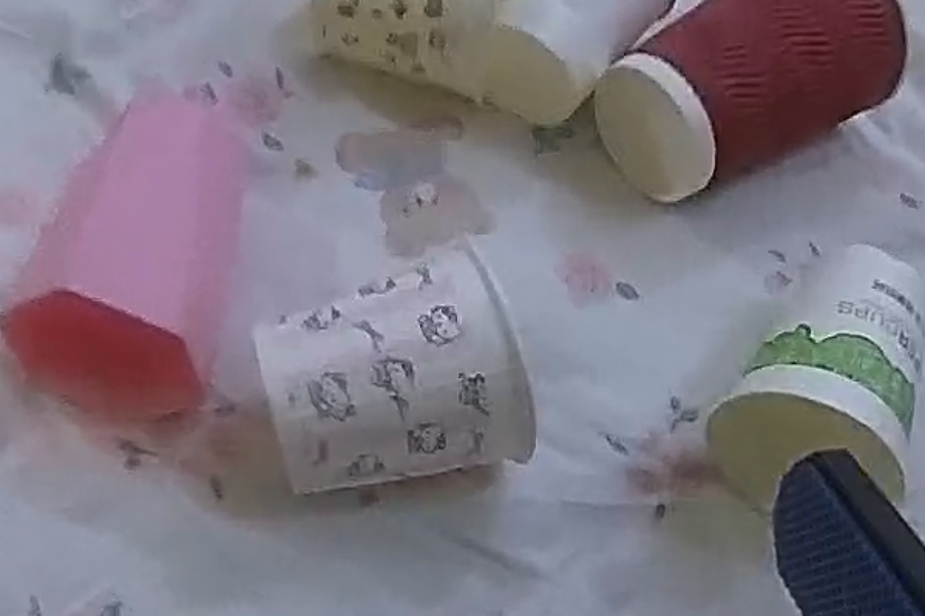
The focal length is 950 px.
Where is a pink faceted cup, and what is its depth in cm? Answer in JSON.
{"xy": [127, 266], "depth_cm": 26.5}
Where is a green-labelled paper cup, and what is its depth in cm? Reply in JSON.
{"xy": [825, 382], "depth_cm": 26.0}
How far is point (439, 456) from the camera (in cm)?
26.1
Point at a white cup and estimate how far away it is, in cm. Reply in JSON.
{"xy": [575, 11], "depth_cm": 35.2}
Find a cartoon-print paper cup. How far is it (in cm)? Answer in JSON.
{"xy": [389, 397], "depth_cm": 25.3}
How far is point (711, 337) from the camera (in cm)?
33.4
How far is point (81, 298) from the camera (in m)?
0.25
